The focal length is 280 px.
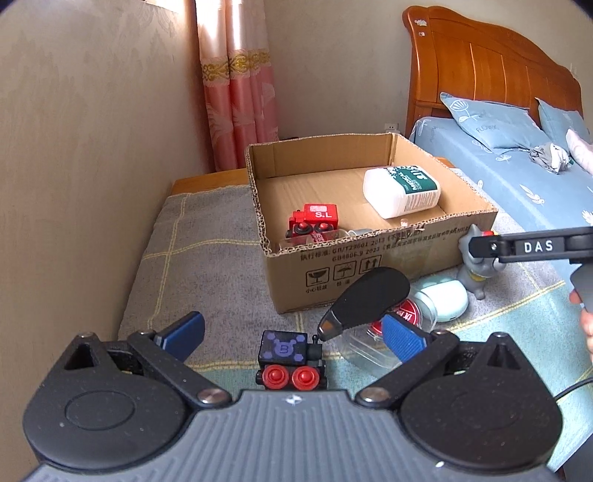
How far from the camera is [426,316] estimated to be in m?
0.202

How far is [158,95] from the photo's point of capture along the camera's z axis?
1.317 ft

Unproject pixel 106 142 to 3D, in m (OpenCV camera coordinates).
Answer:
(-0.220, -0.125, 0.255)

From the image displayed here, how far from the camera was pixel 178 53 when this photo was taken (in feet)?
1.565

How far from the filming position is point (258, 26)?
75.2 centimetres

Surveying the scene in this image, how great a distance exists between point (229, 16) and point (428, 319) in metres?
0.729

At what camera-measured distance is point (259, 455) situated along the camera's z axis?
0.041m

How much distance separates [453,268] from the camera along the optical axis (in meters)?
0.283

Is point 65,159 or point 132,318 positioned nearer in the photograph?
point 65,159

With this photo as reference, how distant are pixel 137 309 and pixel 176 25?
612 mm

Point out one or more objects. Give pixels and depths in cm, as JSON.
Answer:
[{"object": "black train", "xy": [291, 362], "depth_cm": 19.3}, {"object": "black paddle", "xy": [367, 297], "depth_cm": 20.3}]

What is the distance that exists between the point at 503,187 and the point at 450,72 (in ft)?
2.565

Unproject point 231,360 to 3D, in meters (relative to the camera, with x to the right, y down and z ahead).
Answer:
(-0.053, 0.096, 0.222)

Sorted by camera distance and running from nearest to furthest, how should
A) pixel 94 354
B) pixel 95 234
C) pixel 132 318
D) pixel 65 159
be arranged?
pixel 94 354 → pixel 65 159 → pixel 95 234 → pixel 132 318

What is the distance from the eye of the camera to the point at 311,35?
1.034 metres

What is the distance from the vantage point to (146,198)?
37.1 cm

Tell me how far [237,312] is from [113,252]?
16.3 centimetres

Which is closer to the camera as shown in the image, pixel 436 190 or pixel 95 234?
pixel 95 234
